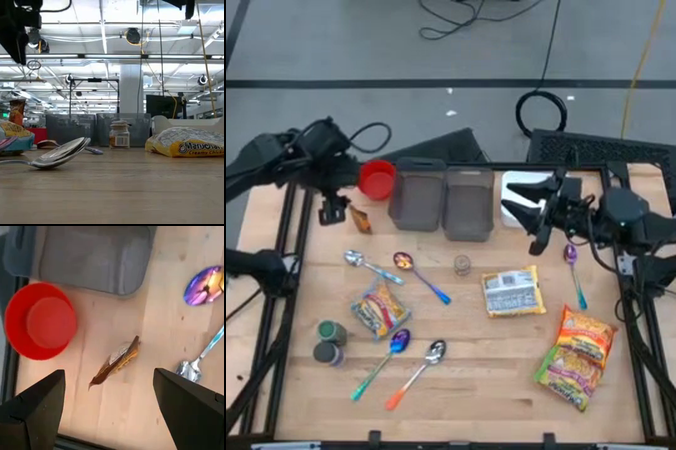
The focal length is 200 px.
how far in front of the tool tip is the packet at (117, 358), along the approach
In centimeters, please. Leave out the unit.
18.9
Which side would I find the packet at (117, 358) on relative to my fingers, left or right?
right
